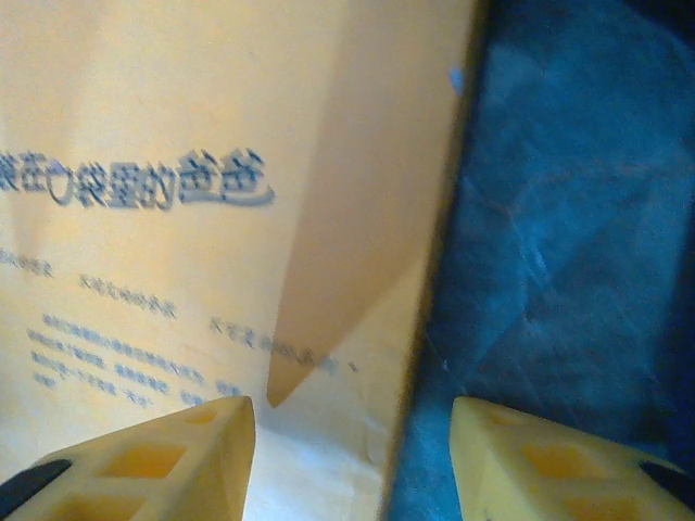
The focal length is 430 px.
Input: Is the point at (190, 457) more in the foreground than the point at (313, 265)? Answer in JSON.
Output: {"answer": true}
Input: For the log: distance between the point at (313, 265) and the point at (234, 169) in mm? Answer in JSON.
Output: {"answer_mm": 25}
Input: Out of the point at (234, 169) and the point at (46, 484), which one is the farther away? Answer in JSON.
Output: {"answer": "point at (234, 169)"}
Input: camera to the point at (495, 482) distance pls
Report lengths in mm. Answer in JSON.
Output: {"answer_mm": 67}
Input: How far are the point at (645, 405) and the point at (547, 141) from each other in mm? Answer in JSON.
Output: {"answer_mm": 51}
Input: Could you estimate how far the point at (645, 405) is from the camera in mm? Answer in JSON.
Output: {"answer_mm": 76}
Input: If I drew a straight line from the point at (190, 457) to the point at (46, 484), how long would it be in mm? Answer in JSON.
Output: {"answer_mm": 19}
